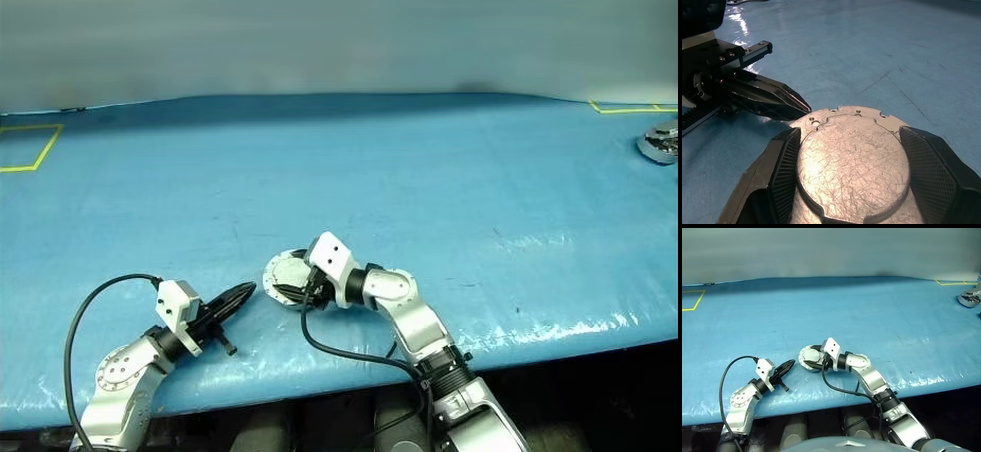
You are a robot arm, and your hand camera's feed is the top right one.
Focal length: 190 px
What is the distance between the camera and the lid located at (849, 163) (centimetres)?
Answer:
8.8 cm
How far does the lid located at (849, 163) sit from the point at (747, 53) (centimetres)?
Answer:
13.1 cm
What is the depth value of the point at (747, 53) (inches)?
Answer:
6.2 in
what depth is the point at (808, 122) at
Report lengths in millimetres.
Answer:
115 mm
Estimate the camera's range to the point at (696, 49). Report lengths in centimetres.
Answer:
13.5 cm
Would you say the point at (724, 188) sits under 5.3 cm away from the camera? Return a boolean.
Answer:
false
